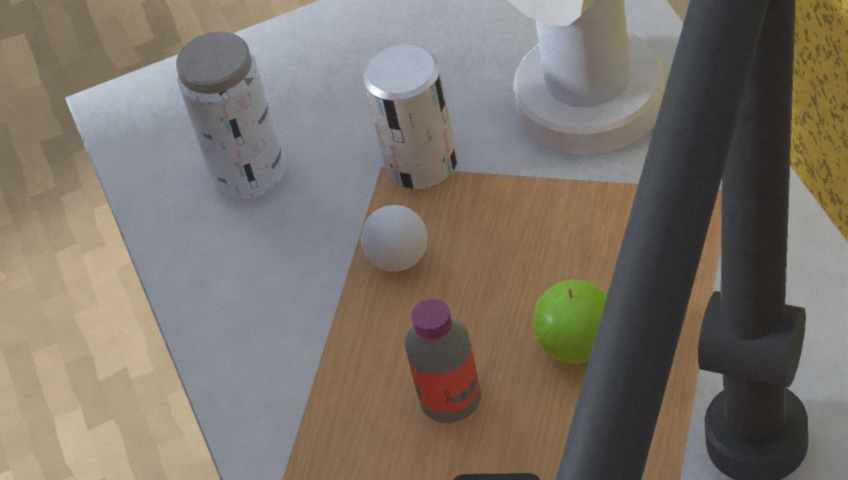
1. Please tell me the depth of the bottle at (442, 363) as seen from the camera. Use a full sentence.
In camera coordinates, the bottle at (442, 363) has a depth of 1.59 m.
2. How do the can at (411, 116) and pixel (664, 129) compare, which is closer to the camera? Use a full sentence.
Depth-wise, of the can at (411, 116) and pixel (664, 129), the nearer is pixel (664, 129).
3. Say the depth of pixel (447, 265). Tell me briefly.
The camera is separated from pixel (447, 265) by 1.76 m.
4. From the camera's point of view, is the jar at (230, 115) or pixel (79, 324) farther away? Use a full sentence.
When pixel (79, 324) and the jar at (230, 115) are compared by camera distance, the farther is pixel (79, 324).
5. What's the as-the-crow-flies distance from the ball at (394, 238) to the bottle at (442, 363)? Use a full sentence.
The ball at (394, 238) and the bottle at (442, 363) are 0.17 m apart.
6. Please report the distance between the lens and the ball at (394, 238). Use a full sentence.
Judging by eye, the ball at (394, 238) is 1.72 m from the camera.
7. Please compare pixel (20, 183) and pixel (632, 69) and say which is nearer to the camera. Use a full sentence.
Between pixel (632, 69) and pixel (20, 183), the nearer to the camera turns out to be pixel (632, 69).
8. Give me the depth of pixel (761, 334). Tell me briefly.
The depth of pixel (761, 334) is 1.46 m.
